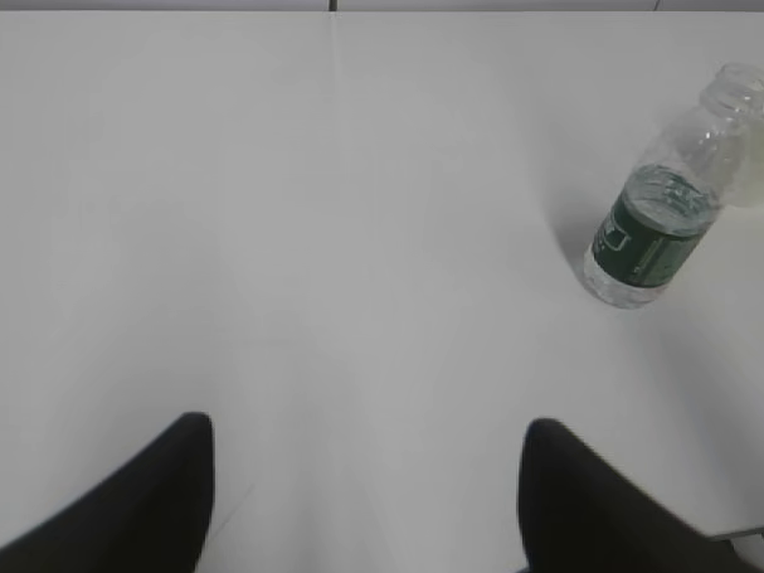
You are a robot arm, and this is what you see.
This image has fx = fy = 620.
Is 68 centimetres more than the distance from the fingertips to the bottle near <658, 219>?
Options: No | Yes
Yes
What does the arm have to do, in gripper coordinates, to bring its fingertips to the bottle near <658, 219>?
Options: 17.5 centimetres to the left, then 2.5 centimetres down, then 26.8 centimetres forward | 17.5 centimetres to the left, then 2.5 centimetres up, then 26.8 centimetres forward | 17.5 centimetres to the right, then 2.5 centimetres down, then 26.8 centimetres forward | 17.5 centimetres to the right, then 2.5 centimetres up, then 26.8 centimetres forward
17.5 centimetres to the right, then 2.5 centimetres down, then 26.8 centimetres forward
